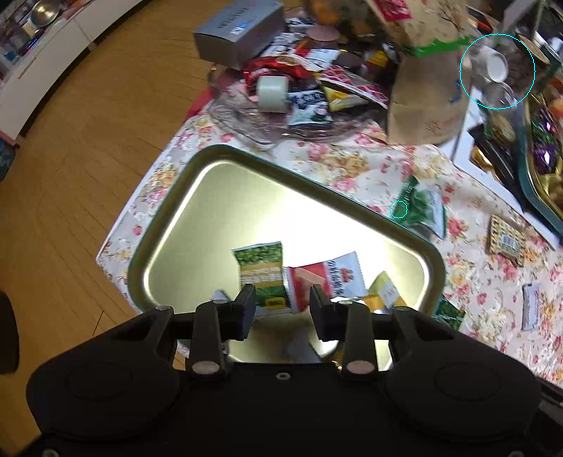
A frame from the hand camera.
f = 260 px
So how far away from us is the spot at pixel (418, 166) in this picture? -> 25.4 cm
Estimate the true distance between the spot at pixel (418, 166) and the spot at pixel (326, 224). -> 12.1 cm
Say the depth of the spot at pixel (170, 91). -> 75.8 cm
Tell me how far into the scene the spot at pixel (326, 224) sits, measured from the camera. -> 26.8 cm
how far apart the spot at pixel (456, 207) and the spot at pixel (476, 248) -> 5.5 cm
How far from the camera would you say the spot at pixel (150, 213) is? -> 28.4 cm
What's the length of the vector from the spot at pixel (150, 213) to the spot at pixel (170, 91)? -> 69.9 cm
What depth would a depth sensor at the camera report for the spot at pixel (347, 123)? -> 28.0 cm
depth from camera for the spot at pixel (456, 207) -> 25.9 cm
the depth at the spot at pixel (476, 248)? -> 24.7 cm
